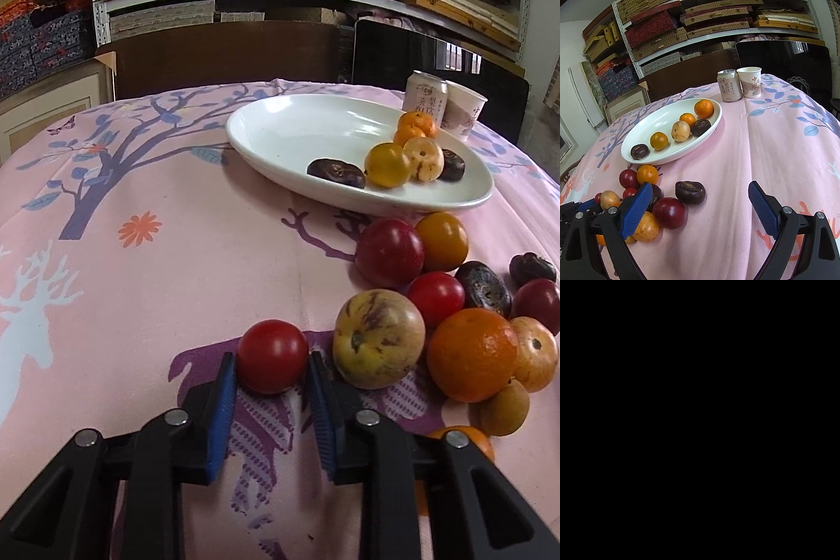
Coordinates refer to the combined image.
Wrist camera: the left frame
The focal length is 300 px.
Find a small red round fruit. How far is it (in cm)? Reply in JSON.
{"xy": [273, 349], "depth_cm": 10.8}
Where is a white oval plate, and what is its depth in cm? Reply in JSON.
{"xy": [275, 133], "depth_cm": 27.9}
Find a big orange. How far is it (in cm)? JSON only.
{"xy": [472, 354], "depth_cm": 9.9}
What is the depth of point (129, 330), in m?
0.141
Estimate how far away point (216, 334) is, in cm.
14.2
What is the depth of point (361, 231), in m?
0.193
